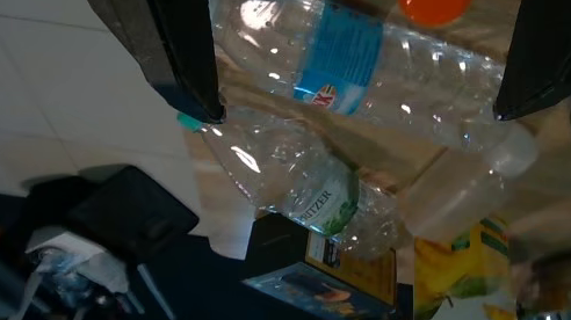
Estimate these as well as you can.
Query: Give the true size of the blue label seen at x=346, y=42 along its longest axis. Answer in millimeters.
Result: about 53 mm
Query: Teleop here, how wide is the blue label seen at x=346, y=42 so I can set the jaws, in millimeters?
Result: about 36 mm
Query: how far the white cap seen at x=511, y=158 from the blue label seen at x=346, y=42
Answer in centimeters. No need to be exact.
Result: about 14 cm
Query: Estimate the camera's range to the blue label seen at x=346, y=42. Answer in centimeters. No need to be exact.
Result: about 24 cm
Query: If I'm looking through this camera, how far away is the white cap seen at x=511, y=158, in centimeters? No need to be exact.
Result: about 30 cm
